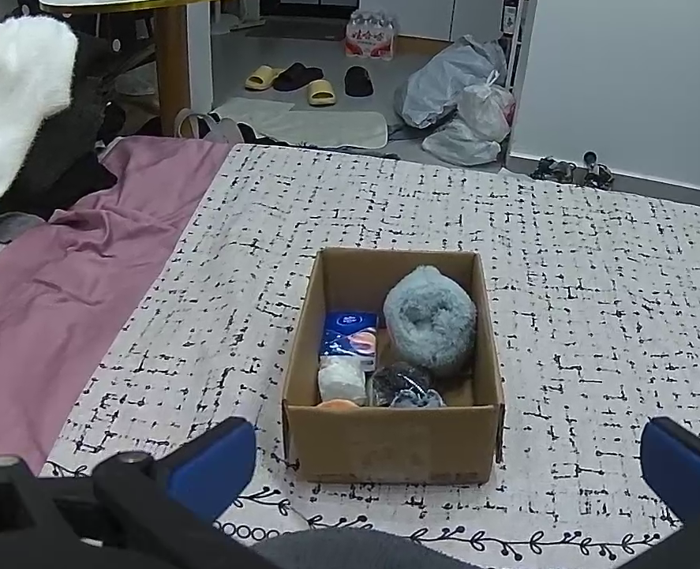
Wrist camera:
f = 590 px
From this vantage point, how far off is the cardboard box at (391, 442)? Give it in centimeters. Approximately 39.9 centimeters
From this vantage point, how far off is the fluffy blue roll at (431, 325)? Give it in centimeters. Approximately 49.9 centimeters
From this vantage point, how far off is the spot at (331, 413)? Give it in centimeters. Approximately 38.6 centimeters
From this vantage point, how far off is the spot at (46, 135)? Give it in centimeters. Approximately 74.1 centimeters
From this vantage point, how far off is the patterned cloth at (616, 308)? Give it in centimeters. Approximately 62.5 centimeters
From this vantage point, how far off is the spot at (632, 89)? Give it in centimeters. Approximately 154.7 centimeters
